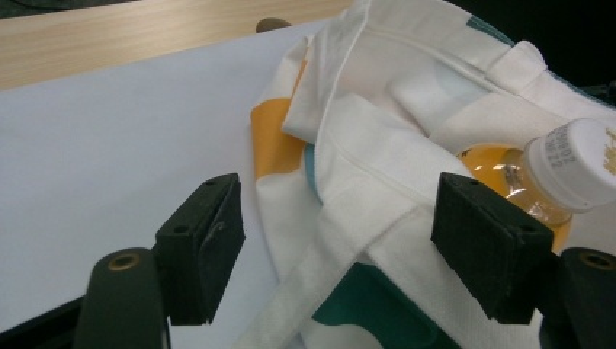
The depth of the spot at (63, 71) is 27.5 centimeters.
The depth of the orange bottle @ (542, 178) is 11.3 centimeters.
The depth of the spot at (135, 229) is 21.3 centimeters.
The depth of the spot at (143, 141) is 24.1 centimeters.
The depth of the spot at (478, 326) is 8.8 centimeters.
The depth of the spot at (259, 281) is 21.9 centimeters.
